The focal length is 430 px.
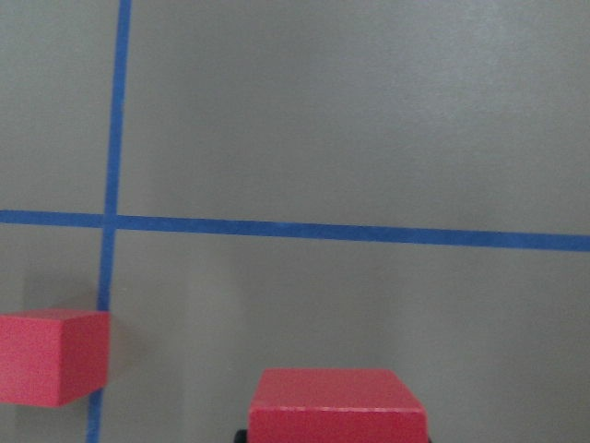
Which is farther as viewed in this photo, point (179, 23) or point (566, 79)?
point (179, 23)

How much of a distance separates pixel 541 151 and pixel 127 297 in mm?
288

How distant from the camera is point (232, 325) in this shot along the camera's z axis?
0.283 m

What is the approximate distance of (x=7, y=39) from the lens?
333 mm

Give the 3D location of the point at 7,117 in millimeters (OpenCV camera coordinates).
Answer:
(-221, -79, 326)

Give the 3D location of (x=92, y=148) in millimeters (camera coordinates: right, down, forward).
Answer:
(-148, -53, 312)

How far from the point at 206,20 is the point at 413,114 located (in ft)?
0.533

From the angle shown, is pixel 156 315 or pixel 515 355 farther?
pixel 156 315

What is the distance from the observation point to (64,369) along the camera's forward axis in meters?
0.250

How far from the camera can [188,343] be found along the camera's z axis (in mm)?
287

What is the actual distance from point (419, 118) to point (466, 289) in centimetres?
11.2

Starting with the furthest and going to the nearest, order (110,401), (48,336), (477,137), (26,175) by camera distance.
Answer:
(26,175) > (110,401) > (477,137) > (48,336)

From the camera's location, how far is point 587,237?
255mm

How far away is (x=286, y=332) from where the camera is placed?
0.277m

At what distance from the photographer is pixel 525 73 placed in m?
0.269

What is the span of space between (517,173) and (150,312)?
0.257 meters

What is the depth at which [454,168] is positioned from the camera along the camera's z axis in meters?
0.270

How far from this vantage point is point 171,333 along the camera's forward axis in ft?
0.949

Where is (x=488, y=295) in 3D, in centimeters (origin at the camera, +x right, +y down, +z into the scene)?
(11.8, 4.7, 26.0)

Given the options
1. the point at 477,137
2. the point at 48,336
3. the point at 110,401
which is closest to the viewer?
the point at 48,336

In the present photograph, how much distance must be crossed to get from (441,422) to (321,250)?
5.00 inches

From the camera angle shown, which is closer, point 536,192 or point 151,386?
point 536,192

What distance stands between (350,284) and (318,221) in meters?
0.046
